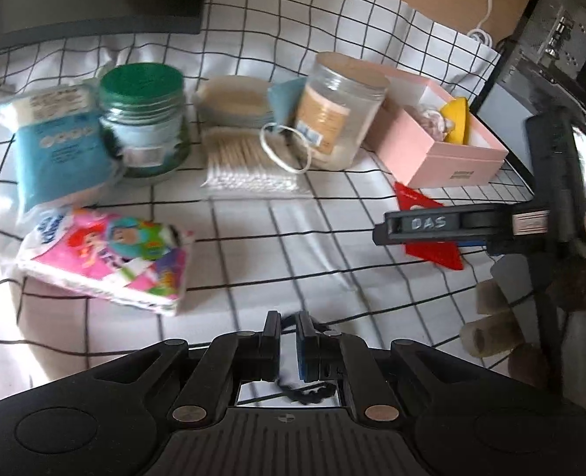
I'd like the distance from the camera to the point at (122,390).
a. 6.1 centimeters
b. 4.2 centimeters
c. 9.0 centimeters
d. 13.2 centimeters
a. 6.1 centimeters
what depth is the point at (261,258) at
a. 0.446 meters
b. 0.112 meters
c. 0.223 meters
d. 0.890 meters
c. 0.223 meters
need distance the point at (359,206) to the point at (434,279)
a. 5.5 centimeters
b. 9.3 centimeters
b. 9.3 centimeters
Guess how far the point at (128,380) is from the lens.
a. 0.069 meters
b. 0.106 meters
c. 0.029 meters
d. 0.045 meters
a. 0.069 meters
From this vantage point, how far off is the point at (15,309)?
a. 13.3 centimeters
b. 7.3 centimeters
a. 13.3 centimeters
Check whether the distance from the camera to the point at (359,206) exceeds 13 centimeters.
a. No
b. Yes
b. Yes
